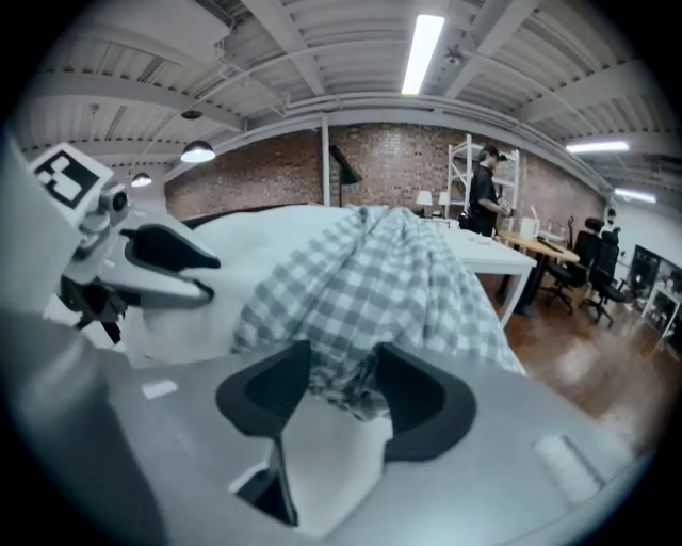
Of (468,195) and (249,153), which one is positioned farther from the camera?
(249,153)

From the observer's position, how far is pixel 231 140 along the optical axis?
2425 millimetres

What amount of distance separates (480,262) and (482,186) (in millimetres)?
1109

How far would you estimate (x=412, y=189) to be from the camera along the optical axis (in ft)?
8.123

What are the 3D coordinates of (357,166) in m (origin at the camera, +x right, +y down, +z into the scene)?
(0.251, -1.703, 2.507)

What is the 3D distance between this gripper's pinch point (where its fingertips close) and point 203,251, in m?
0.157

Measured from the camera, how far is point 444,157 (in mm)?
2157

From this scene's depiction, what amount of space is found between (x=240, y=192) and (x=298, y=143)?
1685mm

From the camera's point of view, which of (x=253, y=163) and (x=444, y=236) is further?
(x=253, y=163)

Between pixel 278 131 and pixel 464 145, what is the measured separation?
10.497 ft

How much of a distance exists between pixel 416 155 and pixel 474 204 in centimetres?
159.0

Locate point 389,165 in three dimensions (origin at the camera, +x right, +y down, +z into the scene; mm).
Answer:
(789, -1691, 2409)

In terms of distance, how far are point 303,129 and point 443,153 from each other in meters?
2.534

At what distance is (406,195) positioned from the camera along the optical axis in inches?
99.90

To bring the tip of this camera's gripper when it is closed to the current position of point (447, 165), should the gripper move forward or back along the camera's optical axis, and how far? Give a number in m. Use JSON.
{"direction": "forward", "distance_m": 2.097}

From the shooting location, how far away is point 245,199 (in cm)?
307.9

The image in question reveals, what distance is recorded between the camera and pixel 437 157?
2188 mm

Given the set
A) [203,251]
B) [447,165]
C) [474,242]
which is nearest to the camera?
[203,251]

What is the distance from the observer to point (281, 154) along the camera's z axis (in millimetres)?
2619

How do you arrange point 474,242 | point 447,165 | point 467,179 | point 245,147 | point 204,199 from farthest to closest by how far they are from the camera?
point 204,199
point 245,147
point 447,165
point 467,179
point 474,242

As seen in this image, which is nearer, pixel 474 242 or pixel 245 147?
pixel 474 242

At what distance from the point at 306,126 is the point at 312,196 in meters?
1.337

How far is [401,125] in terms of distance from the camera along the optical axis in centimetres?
210.3

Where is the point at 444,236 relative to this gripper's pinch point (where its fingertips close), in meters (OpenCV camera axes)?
(0.610, -0.227, 0.742)

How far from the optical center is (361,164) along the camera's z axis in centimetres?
248.3

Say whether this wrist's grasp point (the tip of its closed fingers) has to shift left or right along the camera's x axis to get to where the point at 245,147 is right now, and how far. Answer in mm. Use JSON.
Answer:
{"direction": "left", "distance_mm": 2063}

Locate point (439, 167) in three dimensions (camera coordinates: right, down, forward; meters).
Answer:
(1.650, -1.668, 2.247)
